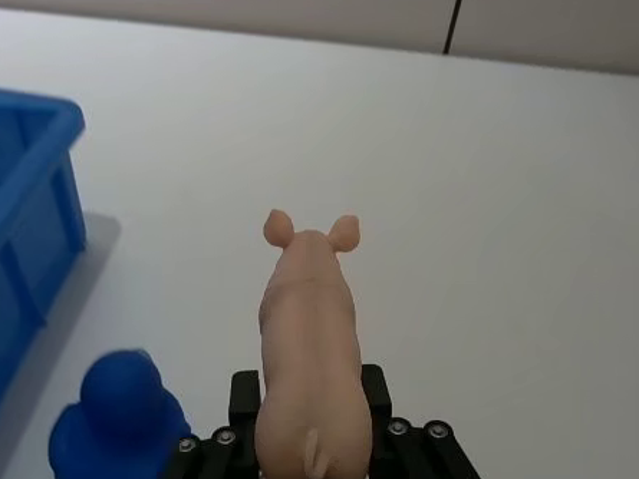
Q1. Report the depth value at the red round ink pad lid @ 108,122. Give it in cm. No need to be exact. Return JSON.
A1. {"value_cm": null}

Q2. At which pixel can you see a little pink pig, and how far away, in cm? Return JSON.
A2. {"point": [309, 330], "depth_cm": 15}

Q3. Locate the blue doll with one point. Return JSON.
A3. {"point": [115, 430]}

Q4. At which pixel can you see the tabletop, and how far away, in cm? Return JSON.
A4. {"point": [553, 185], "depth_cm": 36}

